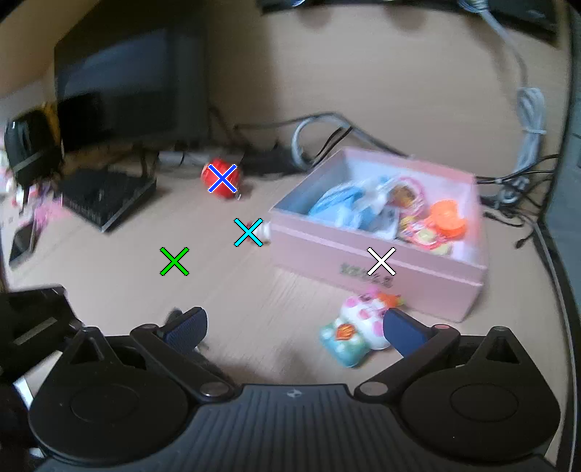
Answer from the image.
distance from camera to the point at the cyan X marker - 297 millimeters
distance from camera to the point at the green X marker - 291 millimeters
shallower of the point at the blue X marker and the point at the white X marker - the point at the white X marker
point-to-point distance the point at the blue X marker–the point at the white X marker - 268 millimeters
